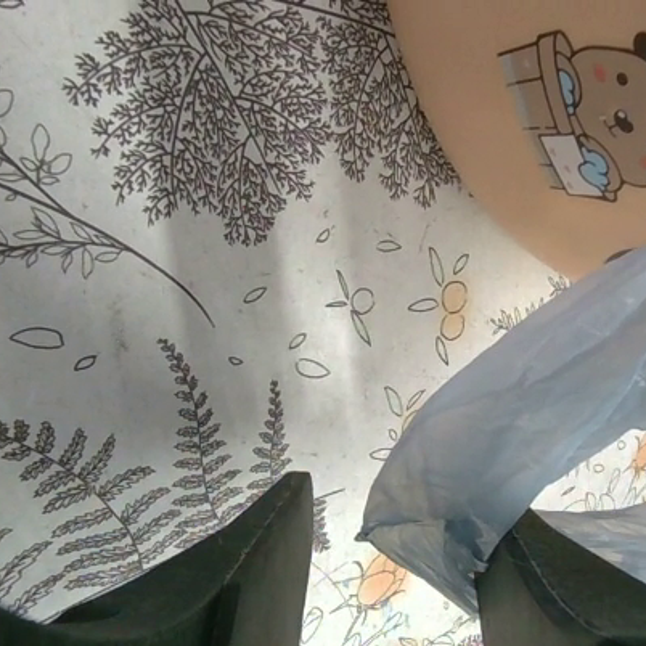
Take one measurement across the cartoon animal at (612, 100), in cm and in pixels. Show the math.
True span ~ 2.8 cm
Opposite edges: (593, 47), (643, 186)
Span in the image = sqrt((643 - 593)**2 + (186 - 47)**2) = 148 px
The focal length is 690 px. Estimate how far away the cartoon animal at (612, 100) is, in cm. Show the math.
Depth = focal length * true span / span in the image = 690 * 2.8 / 148 = 13.1 cm
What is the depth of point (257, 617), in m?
0.09
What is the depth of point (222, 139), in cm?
13.5
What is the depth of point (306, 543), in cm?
13.1
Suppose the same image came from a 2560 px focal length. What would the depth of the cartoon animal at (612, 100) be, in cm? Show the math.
Depth = focal length * true span / span in the image = 2560 * 2.8 / 148 = 48.4 cm
